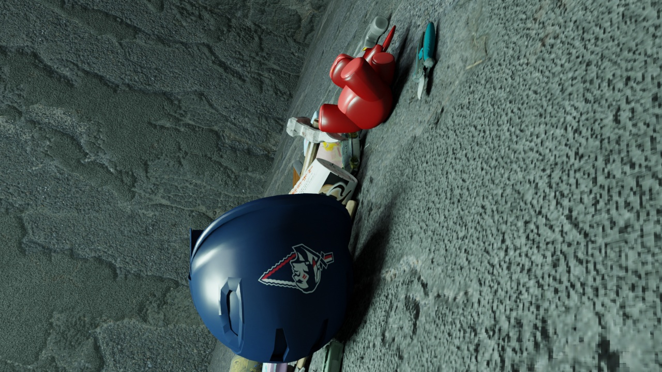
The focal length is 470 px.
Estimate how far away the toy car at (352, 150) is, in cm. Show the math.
Edges: (350, 132), (352, 174)
Physical span: about 8.0 cm
Span in pixels = sqrt((352 - 350)^2 + (174 - 132)^2) = 42 px
Depth = focal length * physical span / span in pixels = 470 * 8.0 / 42 = 89.5 cm
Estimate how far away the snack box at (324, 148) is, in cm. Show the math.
Edges: (316, 110), (342, 167)
Physical span: about 13.2 cm
Span in pixels = sqrt((342 - 316)^2 + (167 - 110)^2) = 63 px
Depth = focal length * physical span / span in pixels = 470 * 13.2 / 63 = 98.5 cm
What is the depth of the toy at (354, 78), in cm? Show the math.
Edges: (394, 26), (321, 130)
Physical span: about 22.6 cm
Span in pixels = sqrt((394 - 321)^2 + (130 - 26)^2) = 127 px
Depth = focal length * physical span / span in pixels = 470 * 22.6 / 127 = 83.6 cm
